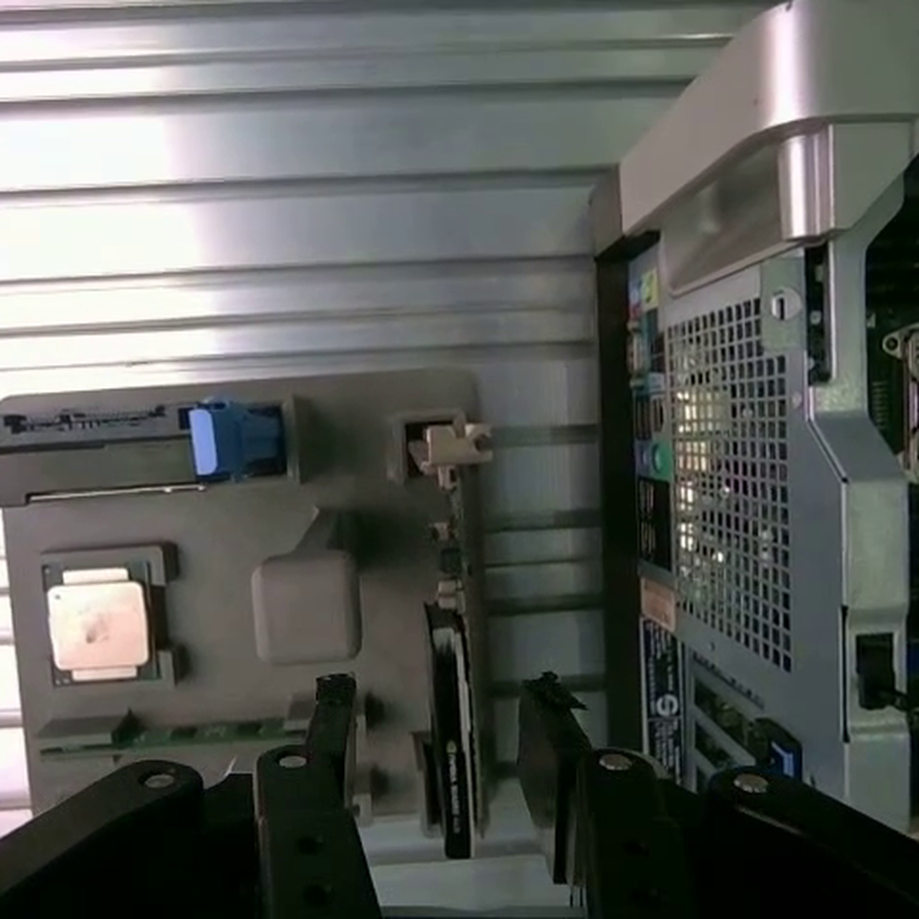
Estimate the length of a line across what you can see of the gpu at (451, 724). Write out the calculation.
Actual size ≈ 9.5 cm
Edge pixels: (449, 609), (455, 858)
Size in pixels = √((455 - 449)² + (858 - 609)²) = 249 px
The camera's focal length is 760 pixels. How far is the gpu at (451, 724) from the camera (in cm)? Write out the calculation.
Distance from the camera = focal length × actual size / size in pixels = 760 × 9.5 / 249 = 29.0 cm
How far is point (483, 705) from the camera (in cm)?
36.2
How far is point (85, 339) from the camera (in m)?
0.346
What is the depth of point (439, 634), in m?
0.279
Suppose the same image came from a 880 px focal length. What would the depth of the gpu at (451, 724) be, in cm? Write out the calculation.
Distance from the camera = focal length × actual size / size in pixels = 880 × 9.5 / 249 = 33.6 cm
